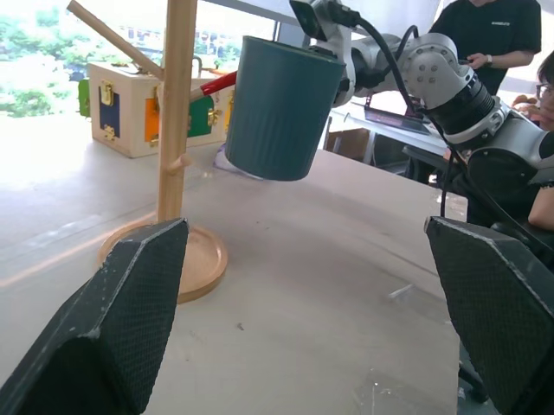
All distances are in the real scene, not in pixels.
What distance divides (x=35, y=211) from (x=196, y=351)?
0.261 meters

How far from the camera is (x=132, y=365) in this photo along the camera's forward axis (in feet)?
0.210

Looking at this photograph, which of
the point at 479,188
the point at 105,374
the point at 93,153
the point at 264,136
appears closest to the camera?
the point at 105,374

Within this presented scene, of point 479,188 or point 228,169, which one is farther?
point 228,169

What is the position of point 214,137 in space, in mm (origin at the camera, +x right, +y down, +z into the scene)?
(-131, -150, 713)

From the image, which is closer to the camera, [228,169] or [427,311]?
[427,311]

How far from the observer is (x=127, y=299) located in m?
0.063

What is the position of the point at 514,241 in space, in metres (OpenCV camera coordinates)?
(0.052, 0.007, 0.073)

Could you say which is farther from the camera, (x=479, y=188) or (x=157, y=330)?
(x=479, y=188)

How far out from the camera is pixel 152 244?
76 millimetres

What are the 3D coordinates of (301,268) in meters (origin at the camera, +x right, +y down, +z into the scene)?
(0.027, 0.066, 0.376)

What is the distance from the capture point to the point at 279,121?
0.305m

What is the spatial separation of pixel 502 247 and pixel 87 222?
395mm

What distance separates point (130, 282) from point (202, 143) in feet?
2.164

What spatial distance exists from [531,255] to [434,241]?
1.17 inches

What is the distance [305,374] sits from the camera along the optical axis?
0.831 feet

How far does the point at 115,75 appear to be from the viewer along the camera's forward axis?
498 millimetres

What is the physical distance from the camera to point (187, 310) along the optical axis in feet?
0.944

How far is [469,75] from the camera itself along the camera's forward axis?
1.146 feet

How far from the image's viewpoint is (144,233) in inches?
3.13

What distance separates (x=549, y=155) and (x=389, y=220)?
22.6 cm

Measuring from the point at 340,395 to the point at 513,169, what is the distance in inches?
11.37

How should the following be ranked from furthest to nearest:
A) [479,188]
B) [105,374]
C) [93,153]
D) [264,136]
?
1. [93,153]
2. [479,188]
3. [264,136]
4. [105,374]
